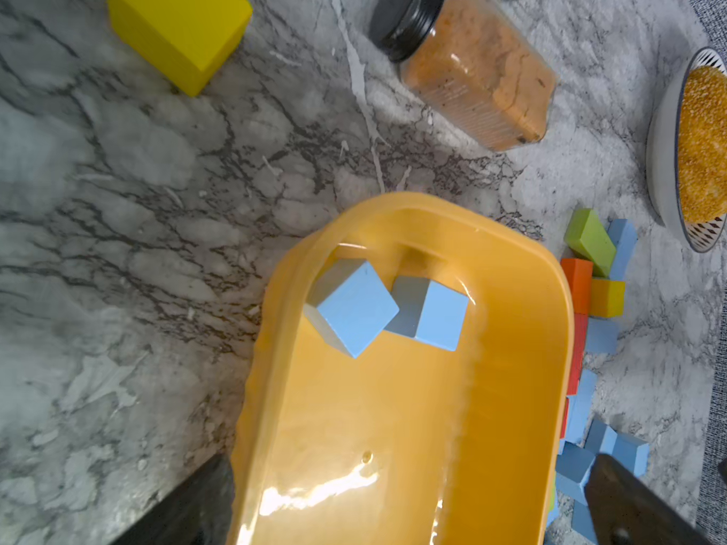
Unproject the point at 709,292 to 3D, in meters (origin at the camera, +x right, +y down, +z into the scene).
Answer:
(0.528, 0.028, 0.489)

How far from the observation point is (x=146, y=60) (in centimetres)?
13.9

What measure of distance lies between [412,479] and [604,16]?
15.00 inches

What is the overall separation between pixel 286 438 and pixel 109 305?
0.290ft

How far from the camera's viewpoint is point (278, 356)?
10.5 cm

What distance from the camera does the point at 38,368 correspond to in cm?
13.3

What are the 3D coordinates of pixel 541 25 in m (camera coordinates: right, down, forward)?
(0.132, -0.170, 0.248)

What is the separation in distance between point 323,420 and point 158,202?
115mm

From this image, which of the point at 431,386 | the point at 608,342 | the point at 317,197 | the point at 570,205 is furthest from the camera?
the point at 608,342

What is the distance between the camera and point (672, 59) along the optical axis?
365 mm

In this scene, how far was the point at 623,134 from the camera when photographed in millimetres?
320

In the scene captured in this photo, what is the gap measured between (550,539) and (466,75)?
364 millimetres

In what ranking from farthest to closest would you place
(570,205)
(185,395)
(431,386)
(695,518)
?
(695,518) → (570,205) → (431,386) → (185,395)

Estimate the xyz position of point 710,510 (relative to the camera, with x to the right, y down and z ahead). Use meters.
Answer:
(0.609, 0.392, 0.563)

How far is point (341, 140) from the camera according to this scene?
0.587 ft

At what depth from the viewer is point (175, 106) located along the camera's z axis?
145 mm

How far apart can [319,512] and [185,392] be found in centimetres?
8.8

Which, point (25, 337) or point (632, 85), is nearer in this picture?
point (25, 337)

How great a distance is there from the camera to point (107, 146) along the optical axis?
13.6 centimetres

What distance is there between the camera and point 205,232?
0.153 metres

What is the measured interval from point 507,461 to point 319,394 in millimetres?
114

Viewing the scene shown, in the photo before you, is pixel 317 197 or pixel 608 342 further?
pixel 608 342

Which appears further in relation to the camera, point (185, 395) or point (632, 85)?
point (632, 85)
